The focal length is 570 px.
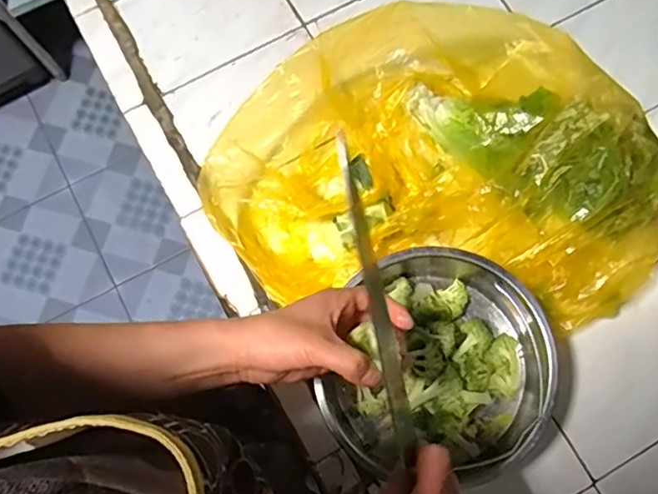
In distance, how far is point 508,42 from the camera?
61.3 centimetres

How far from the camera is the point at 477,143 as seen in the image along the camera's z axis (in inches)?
22.99

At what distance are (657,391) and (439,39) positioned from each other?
42.9 cm

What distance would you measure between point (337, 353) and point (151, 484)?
17.1 centimetres

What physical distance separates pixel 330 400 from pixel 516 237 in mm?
243

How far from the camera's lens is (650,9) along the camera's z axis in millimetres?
668

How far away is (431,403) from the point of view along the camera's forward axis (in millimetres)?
531

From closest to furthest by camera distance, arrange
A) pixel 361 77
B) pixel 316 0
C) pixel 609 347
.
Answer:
pixel 609 347 < pixel 361 77 < pixel 316 0

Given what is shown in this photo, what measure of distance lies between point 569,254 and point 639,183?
0.306 feet

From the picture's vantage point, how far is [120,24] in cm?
72.0

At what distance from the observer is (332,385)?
561 millimetres

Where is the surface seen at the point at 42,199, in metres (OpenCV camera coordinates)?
(-0.685, -0.112, 1.435)

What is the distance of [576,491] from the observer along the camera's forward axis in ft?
1.682

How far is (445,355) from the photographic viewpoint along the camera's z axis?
1.719 ft

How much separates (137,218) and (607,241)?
3.781 ft

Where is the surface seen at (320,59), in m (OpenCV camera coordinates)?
(-0.007, -0.184, 0.578)

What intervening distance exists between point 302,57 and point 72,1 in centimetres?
34.6

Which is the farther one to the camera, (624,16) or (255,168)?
(624,16)

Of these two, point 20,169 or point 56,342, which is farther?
point 20,169

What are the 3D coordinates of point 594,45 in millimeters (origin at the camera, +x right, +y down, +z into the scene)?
(311, -235, 663)

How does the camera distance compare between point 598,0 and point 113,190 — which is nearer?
point 598,0

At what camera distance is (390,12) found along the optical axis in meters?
0.582

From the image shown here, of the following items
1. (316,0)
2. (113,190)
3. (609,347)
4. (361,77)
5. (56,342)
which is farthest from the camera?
(113,190)
